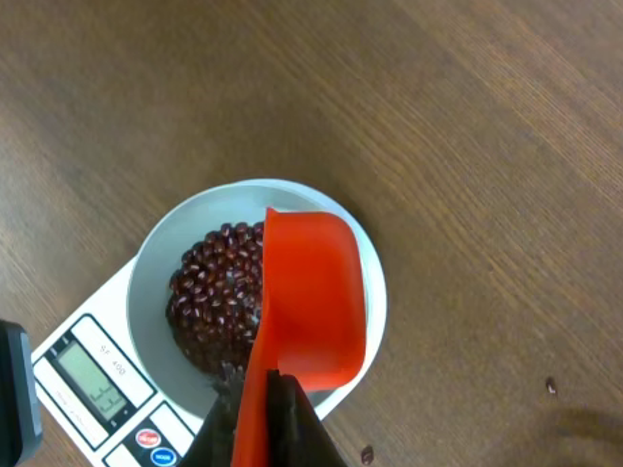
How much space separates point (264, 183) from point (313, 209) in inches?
1.12

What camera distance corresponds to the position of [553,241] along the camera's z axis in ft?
1.057

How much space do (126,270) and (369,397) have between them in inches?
7.01

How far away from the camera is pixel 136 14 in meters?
0.329

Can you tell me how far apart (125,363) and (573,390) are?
0.954 ft

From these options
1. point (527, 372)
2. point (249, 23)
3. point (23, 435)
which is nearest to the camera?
point (23, 435)

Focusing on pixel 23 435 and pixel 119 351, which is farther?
pixel 119 351

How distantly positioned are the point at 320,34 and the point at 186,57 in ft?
0.341

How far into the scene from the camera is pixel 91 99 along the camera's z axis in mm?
314

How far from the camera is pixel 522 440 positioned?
0.296 meters

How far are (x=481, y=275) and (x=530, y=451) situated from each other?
4.55 inches

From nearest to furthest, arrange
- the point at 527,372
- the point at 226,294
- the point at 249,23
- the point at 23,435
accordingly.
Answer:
the point at 23,435 < the point at 226,294 < the point at 527,372 < the point at 249,23

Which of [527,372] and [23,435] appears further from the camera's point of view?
[527,372]

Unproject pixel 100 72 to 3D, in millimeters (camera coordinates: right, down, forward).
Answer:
(-160, -122, 318)

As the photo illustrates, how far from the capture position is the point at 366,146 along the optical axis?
32.4 cm

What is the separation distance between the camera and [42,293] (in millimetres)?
286

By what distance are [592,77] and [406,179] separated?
164 mm

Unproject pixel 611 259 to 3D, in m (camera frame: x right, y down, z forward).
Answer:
(0.206, 0.018, 0.323)

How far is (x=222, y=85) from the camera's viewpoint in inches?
12.74

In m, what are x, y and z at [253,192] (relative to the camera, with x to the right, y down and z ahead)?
(-0.031, -0.021, 0.228)

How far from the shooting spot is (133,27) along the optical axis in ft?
1.073

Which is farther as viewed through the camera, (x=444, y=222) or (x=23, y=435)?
(x=444, y=222)

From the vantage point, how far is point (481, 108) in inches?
13.24
